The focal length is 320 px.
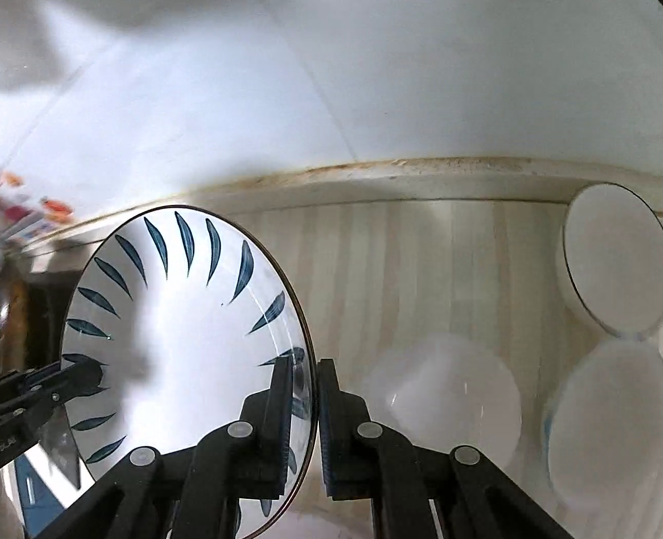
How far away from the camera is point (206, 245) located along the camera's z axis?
0.15 meters

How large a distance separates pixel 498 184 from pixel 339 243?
0.17m

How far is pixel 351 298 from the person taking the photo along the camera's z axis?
29.8 cm

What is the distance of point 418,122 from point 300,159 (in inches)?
4.68

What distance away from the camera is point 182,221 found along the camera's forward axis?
14.9cm

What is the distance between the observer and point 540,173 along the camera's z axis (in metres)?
0.23

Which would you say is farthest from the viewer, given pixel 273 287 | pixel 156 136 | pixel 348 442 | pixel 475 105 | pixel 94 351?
pixel 156 136

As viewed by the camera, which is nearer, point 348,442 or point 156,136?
point 348,442

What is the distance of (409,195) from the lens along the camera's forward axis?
0.992 feet

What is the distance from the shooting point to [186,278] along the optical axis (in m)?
0.16

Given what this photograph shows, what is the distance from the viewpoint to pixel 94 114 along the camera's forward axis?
203 millimetres

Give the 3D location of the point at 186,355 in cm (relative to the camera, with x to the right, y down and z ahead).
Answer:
(-8.0, 4.8, 16.0)

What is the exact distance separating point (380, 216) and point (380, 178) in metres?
0.04

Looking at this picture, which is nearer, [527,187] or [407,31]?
[407,31]

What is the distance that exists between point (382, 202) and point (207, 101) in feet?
0.62

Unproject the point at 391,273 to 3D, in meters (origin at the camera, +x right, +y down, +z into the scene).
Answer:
(0.056, 0.003, 0.292)

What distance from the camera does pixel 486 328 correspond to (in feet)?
0.82

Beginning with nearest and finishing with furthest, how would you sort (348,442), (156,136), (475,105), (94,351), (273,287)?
(348,442) < (273,287) < (94,351) < (475,105) < (156,136)

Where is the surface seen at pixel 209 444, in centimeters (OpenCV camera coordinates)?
(-2.8, 4.0, 6.2)

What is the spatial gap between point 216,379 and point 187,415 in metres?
0.03

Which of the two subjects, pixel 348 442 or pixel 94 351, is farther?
pixel 94 351

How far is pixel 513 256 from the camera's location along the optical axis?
25.7 cm

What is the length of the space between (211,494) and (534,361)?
0.27 metres
